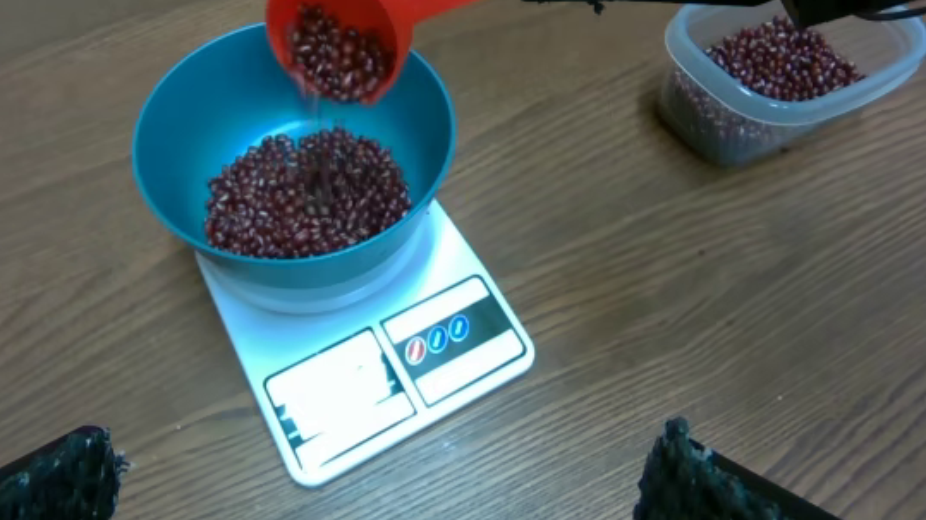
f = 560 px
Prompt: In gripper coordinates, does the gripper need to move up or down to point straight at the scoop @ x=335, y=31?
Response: Up.

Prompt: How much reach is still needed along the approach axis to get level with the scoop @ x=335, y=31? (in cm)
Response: Roughly 19.5 cm.

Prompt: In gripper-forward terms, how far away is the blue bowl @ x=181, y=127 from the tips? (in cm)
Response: Roughly 25.2 cm.

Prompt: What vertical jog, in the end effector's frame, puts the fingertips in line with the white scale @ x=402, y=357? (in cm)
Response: 11.4 cm down.

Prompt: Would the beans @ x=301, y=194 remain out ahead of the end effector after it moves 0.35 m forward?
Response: Nope.

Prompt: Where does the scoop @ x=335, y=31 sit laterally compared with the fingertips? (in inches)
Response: 0.9 in left.

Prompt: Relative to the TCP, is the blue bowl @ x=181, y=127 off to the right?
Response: Nope.

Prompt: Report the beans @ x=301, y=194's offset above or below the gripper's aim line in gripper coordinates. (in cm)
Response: 3.5 cm down.

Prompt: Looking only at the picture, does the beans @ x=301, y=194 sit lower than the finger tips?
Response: Nope.

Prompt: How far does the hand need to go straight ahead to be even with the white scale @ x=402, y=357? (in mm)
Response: Roughly 189 mm.

